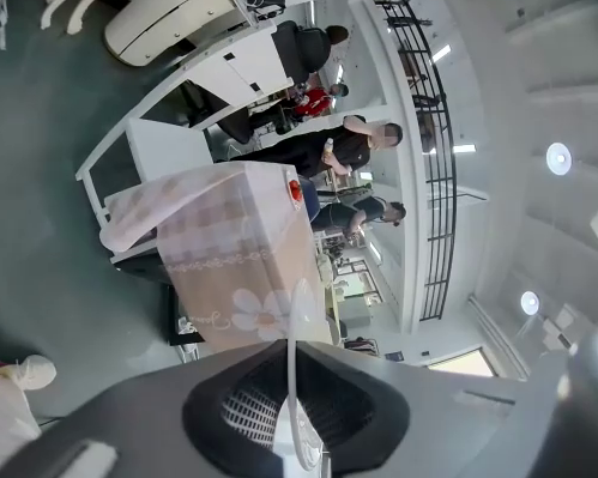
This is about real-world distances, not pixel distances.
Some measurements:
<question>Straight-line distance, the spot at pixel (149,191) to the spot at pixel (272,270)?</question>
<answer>Roughly 26.4 cm.</answer>
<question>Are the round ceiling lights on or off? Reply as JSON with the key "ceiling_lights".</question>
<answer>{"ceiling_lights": "on"}</answer>
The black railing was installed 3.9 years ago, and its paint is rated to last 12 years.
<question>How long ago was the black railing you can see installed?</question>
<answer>3.9 years ago</answer>
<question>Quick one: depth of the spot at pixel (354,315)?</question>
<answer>It's roughly 463.6 cm from the lens.</answer>
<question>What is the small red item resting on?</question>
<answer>The small red item is on the table covered with a cloth.</answer>
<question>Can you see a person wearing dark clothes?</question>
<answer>Yes, there is a person in dark clothes.</answer>
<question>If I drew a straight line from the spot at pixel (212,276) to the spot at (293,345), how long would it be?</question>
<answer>Close to 28.8 cm.</answer>
